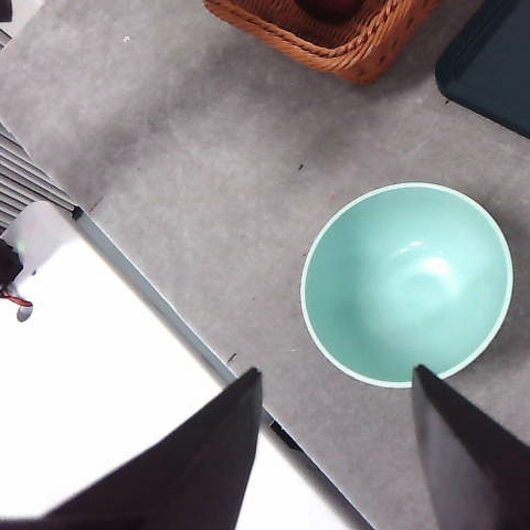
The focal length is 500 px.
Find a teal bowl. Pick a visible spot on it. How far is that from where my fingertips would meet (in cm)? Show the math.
Where the fingertips would meet: pixel (338, 383), depth ≈ 12.3 cm
Teal bowl: pixel (407, 275), depth ≈ 32.6 cm
Ahead = object depth - fingertip depth = 32.6 - 12.3 = 20.3 cm
Right of the fingertips ≈ 4.7 cm
Down from the fingertips ≈ -2.2 cm
Distance = sqrt(ahead^2 + right^2 + down^2) = sqrt(20.3^2 + 4.7^2 + (-2.2)^2) = 21.0 cm
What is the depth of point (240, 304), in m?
0.37
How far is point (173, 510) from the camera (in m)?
0.07
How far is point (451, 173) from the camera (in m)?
0.35
